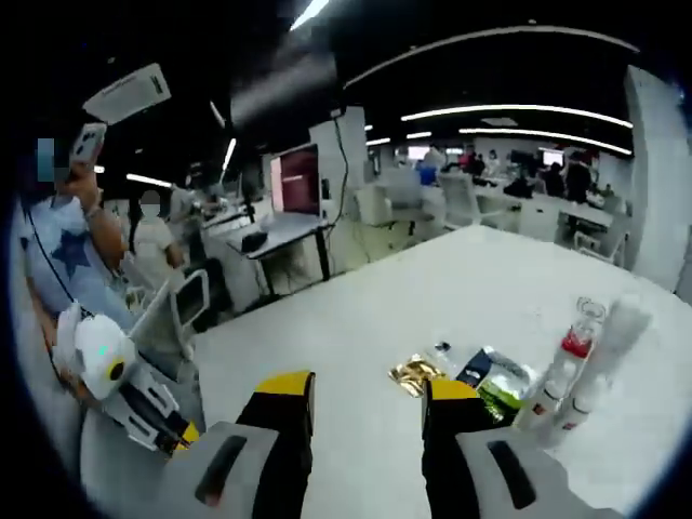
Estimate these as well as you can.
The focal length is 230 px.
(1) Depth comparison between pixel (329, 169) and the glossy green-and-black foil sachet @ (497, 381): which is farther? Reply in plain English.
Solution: Pixel (329, 169), it's more distant.
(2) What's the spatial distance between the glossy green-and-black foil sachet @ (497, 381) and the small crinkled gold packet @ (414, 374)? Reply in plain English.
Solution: 0.13 m or so.
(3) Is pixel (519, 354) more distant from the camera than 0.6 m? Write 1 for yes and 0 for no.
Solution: 0
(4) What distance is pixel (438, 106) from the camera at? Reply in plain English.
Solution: Looks like 3.72 m.
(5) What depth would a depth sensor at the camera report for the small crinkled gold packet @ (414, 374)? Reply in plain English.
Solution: That's 0.31 m.
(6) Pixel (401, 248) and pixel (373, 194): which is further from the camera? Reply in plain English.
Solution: I'd go with pixel (373, 194).
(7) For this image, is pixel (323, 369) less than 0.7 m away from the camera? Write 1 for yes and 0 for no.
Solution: 1
